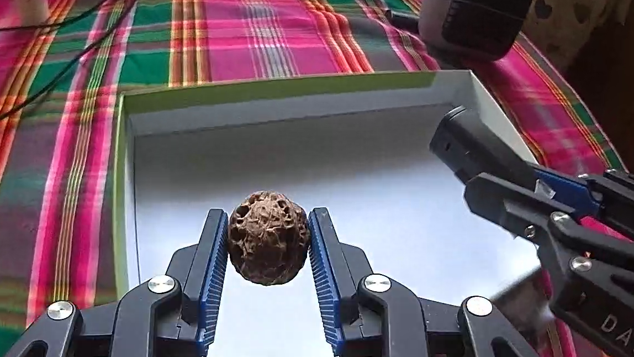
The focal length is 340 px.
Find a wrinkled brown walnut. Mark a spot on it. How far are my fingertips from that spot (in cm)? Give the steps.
Where the fingertips would meet: at (266, 220), depth: about 13.1 cm
Wrinkled brown walnut: at (264, 245), depth: about 10.1 cm
Ahead = object depth - fingertip depth = 10.1 - 13.1 = -3.0 cm
Right of the fingertips: about 0.0 cm
Down from the fingertips: about 0.0 cm
Straight-line distance = sqrt(ahead^2 + right^2 + down^2) = sqrt((-3.0)^2 + 0.0^2 + 0.0^2) = 3.0 cm
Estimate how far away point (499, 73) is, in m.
0.299
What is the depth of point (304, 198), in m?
0.179
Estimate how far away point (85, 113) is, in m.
0.201
